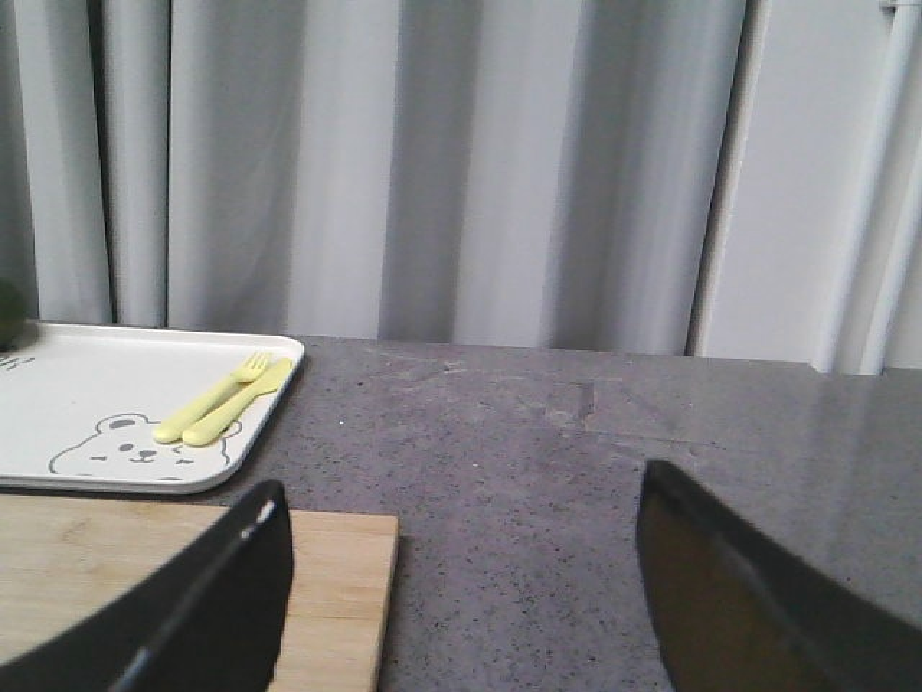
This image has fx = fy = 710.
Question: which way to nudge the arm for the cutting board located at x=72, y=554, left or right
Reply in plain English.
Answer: In this image, the cutting board located at x=72, y=554 sits on the gripper's left.

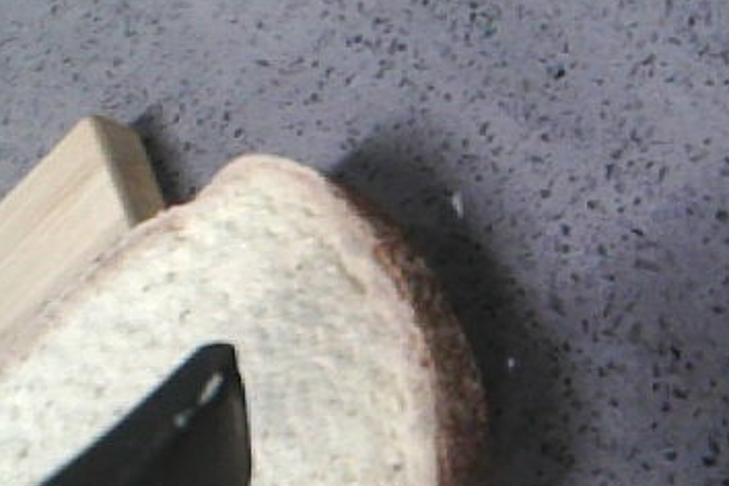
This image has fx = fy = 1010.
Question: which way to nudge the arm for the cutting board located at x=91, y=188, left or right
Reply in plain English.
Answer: In this image, the cutting board located at x=91, y=188 sits on the gripper's left.

